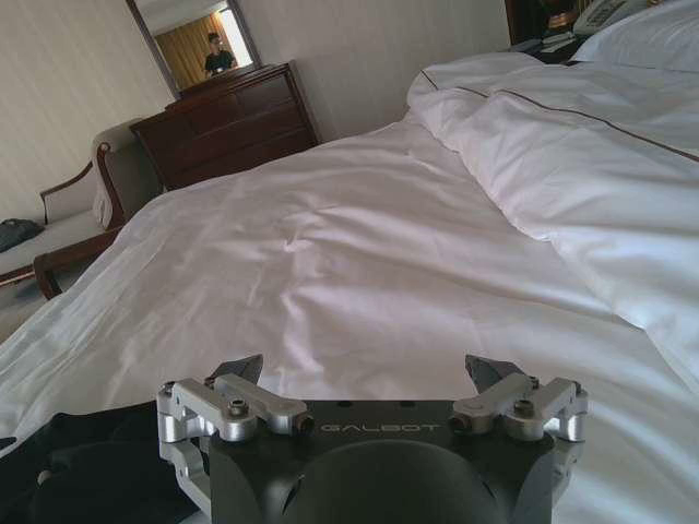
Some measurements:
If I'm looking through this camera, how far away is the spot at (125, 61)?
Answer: 305.6 centimeters
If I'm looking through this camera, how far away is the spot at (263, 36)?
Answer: 302.2 centimeters
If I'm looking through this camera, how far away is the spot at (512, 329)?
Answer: 44.1 centimeters
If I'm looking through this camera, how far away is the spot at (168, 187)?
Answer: 300.8 centimeters
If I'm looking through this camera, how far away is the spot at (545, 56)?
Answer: 164.3 centimeters
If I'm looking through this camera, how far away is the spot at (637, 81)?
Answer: 110.3 centimeters
